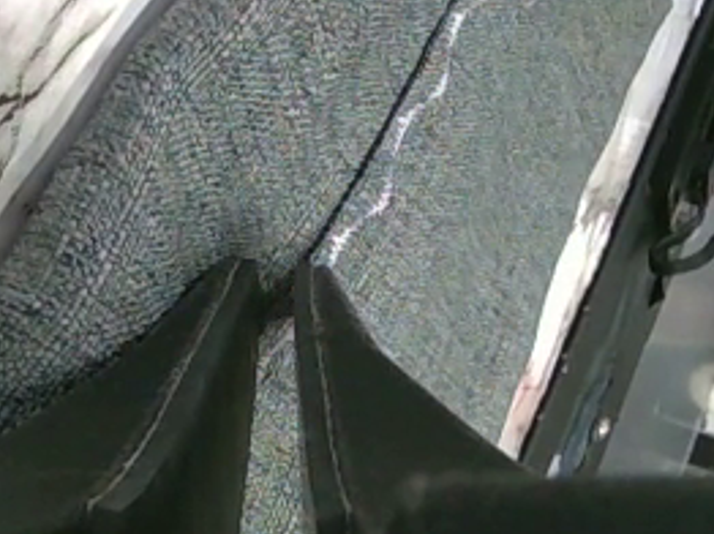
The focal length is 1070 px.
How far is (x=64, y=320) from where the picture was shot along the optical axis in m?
0.111

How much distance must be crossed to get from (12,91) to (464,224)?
11.2 centimetres

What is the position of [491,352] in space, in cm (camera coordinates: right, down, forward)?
(2.9, 1.8, 23.8)

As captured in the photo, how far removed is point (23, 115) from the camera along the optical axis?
10.8cm

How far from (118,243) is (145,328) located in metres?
0.013

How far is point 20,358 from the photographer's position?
0.108 metres

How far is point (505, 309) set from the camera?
9.41 inches

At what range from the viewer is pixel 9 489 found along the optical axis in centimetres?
7.3

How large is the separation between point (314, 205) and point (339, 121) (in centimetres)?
1.3

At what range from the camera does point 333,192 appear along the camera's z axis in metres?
0.158

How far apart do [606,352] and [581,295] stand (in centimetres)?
7.1

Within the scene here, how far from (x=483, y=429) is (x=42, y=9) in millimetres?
165

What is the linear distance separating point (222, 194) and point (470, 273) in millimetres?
91

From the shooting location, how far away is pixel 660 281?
0.513 m

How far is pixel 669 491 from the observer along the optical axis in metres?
0.034

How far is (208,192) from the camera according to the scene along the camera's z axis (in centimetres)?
12.9

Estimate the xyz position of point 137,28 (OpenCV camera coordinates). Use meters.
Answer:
(-0.025, -0.028, 0.120)

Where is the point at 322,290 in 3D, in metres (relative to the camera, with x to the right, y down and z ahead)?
(-0.004, 0.003, 0.130)
